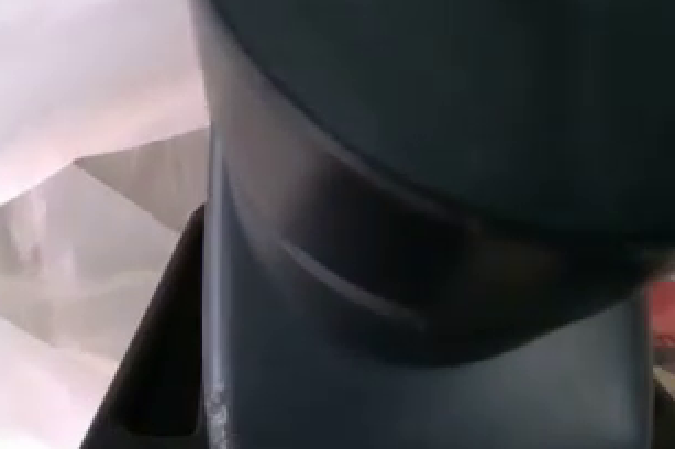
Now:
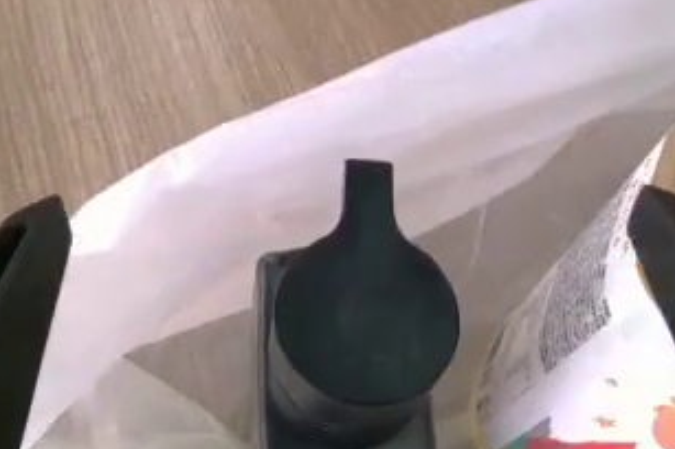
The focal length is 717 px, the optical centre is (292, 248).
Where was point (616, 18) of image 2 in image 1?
out of view
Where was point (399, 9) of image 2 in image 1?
out of view
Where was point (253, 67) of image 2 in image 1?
out of view
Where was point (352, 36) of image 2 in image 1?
out of view
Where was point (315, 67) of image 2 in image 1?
out of view
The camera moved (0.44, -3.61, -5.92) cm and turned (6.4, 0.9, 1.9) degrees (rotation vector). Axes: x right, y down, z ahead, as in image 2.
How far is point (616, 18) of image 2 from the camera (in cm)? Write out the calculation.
Match in image 1: out of view, so can't triangulate
Depth by eye ≈ 23.7 cm
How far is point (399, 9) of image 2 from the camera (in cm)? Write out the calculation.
Match in image 1: out of view, so can't triangulate
Depth by eye ≈ 33.9 cm
